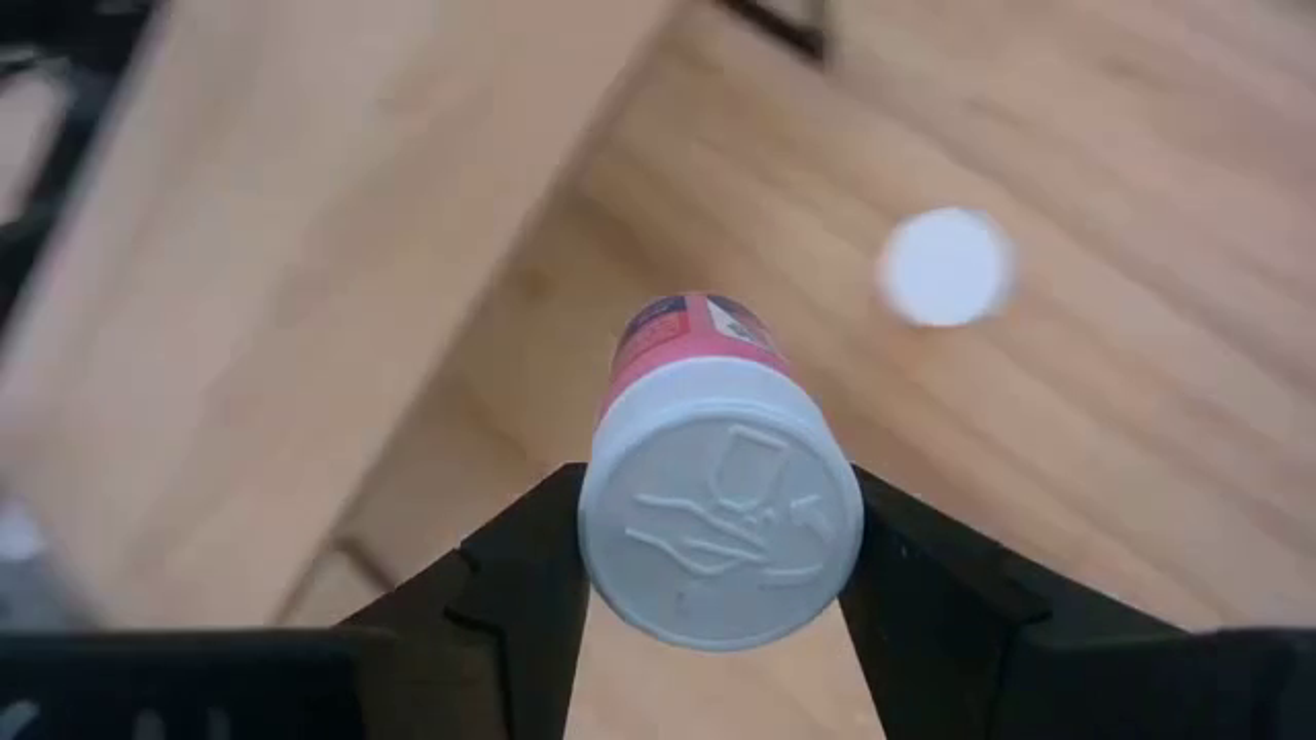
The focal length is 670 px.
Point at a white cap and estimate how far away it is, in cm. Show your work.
Position in the image: (948, 255)
Opposite edges: (944, 208), (944, 325)
Apparent size = 325 − 208 = 117 px
Physical size ≈ 4.5 cm
Depth = focal length × physical size / apparent size = 670 × 4.5 / 117 = 25.8 cm
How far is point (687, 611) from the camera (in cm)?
9.1
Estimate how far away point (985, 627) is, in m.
0.062
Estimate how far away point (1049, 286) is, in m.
0.301
